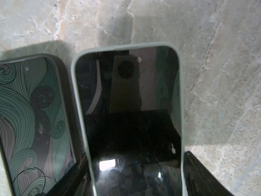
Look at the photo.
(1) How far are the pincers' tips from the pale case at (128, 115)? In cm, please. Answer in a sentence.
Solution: The straight-line distance between the gripper tips and the pale case at (128, 115) is 3.5 cm.
